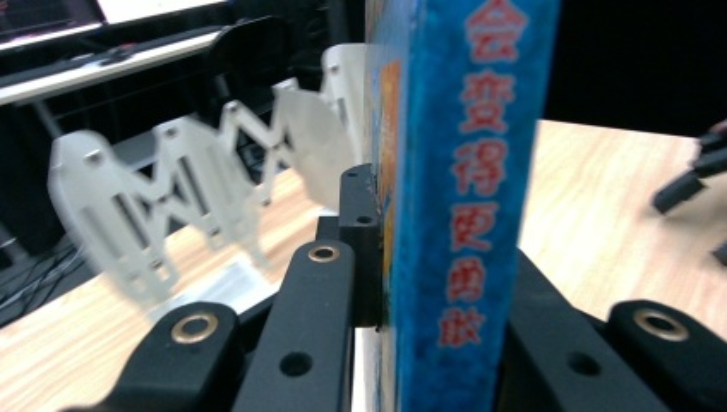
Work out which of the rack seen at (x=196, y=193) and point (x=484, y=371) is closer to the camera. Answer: Point (x=484, y=371) is closer to the camera.
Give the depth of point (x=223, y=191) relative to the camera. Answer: About 34.5 cm from the camera.
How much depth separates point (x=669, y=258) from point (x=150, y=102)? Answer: Just about 147.5 cm.
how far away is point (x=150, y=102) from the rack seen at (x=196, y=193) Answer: Looks like 176.4 cm.
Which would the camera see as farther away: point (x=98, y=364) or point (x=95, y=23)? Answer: Point (x=95, y=23) is further.
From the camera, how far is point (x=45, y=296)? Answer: Close to 141.3 cm.
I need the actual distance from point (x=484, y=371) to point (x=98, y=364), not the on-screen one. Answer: My estimate is 35.6 cm.
